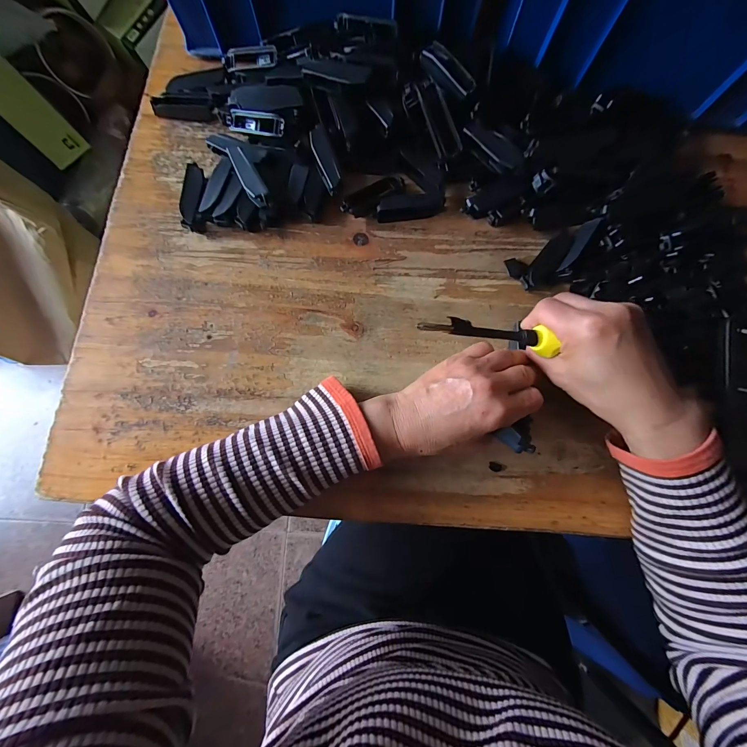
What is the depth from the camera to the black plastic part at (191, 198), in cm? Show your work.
Opposite edges: (193, 162), (192, 232)
Physical size across the view ≈ 7.0 cm
Size in the image = √((193 − 192)² + (232 − 162)²) = 70 px
Focal length ≈ 320 px
Depth = focal length × physical size / size in the image = 320 × 7.0 / 70 = 32.0 cm
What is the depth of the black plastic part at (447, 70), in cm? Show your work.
Opposite edges: (424, 48), (470, 94)
Physical size across the view ≈ 6.5 cm
Size in the image = √((470 − 424)² + (94 − 48)²) = 65 px
Depth = focal length × physical size / size in the image = 320 × 6.5 / 65 = 32.0 cm
